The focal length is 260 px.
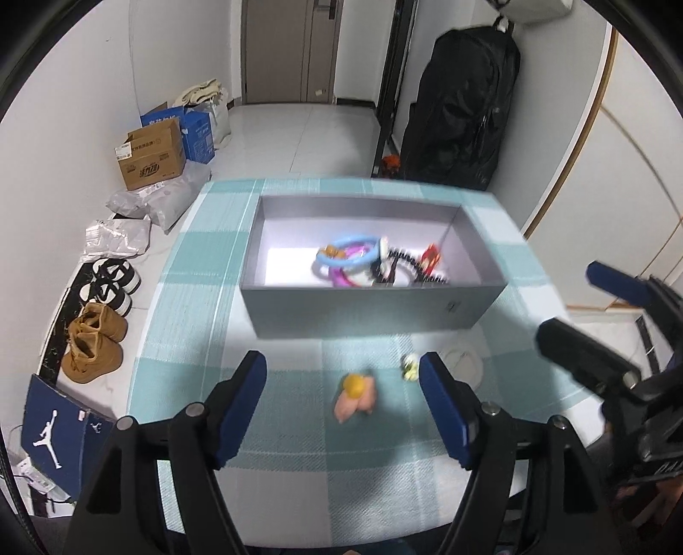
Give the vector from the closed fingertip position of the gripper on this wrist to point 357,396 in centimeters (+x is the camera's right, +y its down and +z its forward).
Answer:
(1.0, 2.9, 2.0)

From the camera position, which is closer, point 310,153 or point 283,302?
point 283,302

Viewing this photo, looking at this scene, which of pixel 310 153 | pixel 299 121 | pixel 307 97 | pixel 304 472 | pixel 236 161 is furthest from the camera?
pixel 307 97

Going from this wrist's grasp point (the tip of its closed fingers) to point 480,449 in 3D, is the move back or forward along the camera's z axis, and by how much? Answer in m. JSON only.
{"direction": "back", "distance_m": 0.074}

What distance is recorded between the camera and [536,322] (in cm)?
22.0

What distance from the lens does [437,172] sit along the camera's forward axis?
0.48m

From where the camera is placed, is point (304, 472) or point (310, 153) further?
point (310, 153)

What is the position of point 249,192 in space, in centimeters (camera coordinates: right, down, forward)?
(-11.5, -12.4, 30.2)

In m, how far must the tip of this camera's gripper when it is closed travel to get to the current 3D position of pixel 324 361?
0.06

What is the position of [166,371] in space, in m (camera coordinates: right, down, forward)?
(-0.132, 0.061, 0.160)

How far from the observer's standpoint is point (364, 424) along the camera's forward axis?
158 mm

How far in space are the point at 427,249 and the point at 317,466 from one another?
0.20m

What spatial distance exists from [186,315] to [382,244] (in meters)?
0.17

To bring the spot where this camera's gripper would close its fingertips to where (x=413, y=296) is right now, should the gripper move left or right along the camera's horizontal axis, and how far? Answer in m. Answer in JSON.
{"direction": "right", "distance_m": 0.045}

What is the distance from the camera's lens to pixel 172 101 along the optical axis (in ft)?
3.10

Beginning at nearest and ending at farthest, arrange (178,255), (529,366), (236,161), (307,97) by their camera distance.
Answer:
(529,366) < (178,255) < (236,161) < (307,97)

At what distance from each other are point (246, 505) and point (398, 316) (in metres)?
0.16

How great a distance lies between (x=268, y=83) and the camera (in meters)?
1.77

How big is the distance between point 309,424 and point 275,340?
67 mm

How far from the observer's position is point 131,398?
140 mm

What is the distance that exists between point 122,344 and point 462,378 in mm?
825

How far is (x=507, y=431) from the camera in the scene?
0.188 ft

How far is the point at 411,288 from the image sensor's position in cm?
15.3

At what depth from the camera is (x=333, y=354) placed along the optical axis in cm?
18.8

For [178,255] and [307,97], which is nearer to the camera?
[178,255]

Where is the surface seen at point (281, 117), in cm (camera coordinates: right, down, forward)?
(-45.0, -132.5, 165.5)

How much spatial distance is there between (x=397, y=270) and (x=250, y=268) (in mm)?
137
